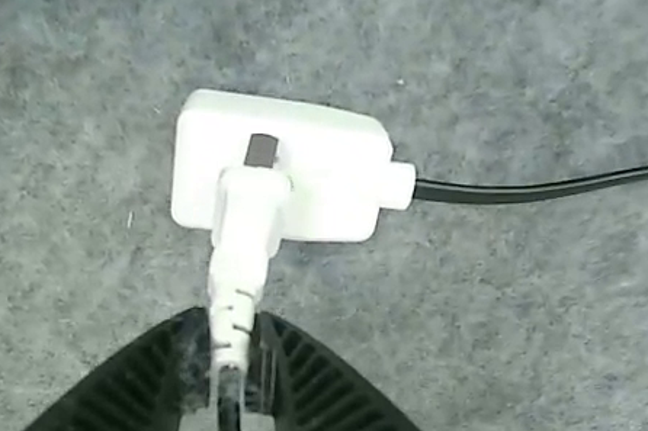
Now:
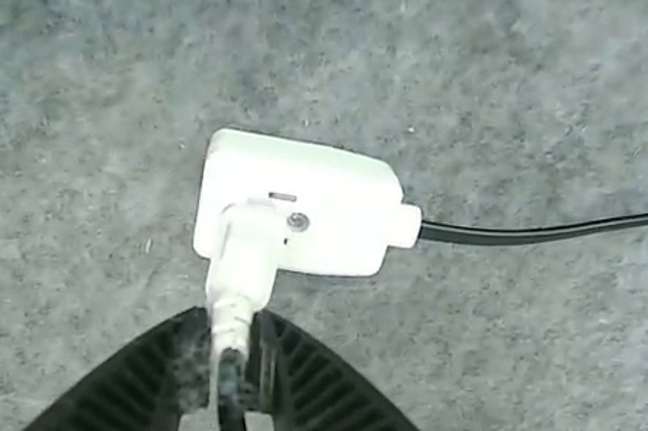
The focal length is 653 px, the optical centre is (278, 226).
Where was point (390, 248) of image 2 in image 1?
[383, 211]
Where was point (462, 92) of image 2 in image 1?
[454, 36]
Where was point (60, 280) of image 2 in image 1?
[40, 261]
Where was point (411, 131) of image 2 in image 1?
[401, 83]
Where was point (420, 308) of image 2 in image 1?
[422, 278]
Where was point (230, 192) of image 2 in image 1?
[210, 156]
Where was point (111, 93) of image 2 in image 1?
[78, 55]
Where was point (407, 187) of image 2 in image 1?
[399, 144]
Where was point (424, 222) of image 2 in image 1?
[420, 181]
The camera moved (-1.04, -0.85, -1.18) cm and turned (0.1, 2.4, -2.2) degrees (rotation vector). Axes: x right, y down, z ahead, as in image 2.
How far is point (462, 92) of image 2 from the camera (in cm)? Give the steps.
In image 1: (454, 36)
Lens distortion: small
With the camera's turn undone = (454, 36) rotated by (-0.1, -2.4, 2.2) degrees = (432, 46)
Parallax in y = 46 - 92 = -46 px
Pixels from centre = 46 - 226 = -180 px
Depth = (focal length * move down - pixels from centre * move ahead) / parallax = (653 * (-0.85) - (-180) * (-1.18)) / (-46) = (-555.05 - 212.4) / (-46) = -767.45 / (-46) = 16.7 cm
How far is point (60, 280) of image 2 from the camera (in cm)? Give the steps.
In image 1: (40, 261)
Lens distortion: small
With the camera's turn undone = (40, 261) rotated by (-0.1, -2.4, 2.2) degrees = (7, 253)
Parallax in x = 7 - 60 = -53 px
Pixels from centre = 7 - 278 = -271 px
Depth = (focal length * move right - pixels from centre * move ahead) / parallax = (653 * (-1.04) - (-271) * (-1.18)) / (-53) = (-679.12 - 319.78) / (-53) = -998.9 / (-53) = 18.8 cm
